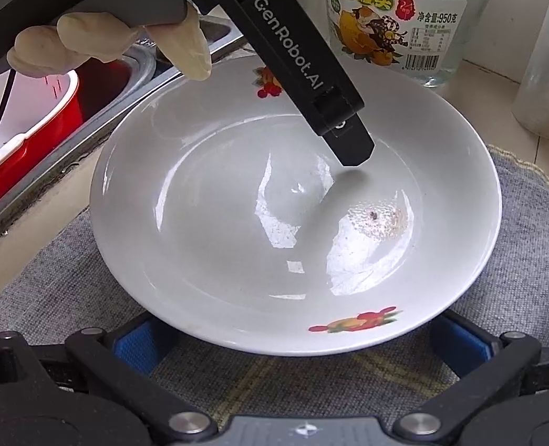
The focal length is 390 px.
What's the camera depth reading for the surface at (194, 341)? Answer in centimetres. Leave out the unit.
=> 14.6
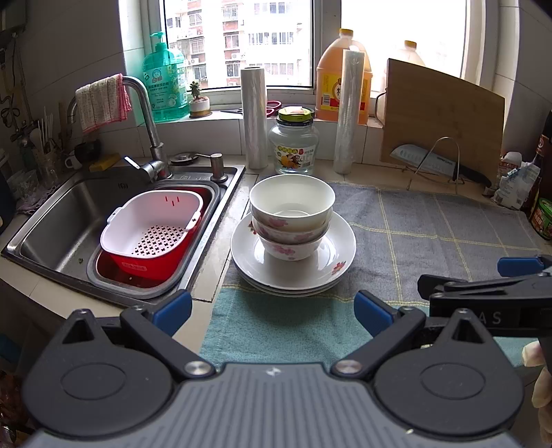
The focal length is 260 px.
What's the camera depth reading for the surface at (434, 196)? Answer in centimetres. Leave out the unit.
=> 52.1
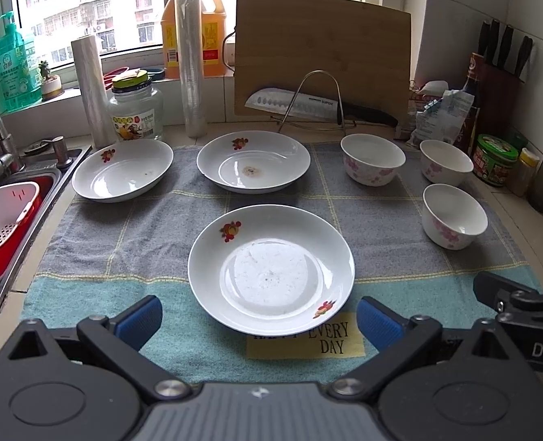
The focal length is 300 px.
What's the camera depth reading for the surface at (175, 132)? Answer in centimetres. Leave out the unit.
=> 60.8
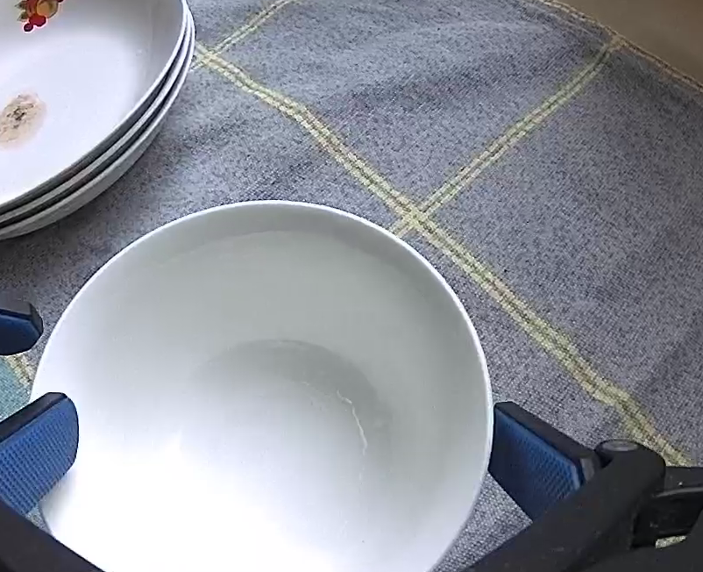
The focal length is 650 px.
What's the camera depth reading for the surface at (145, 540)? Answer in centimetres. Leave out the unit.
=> 13.4
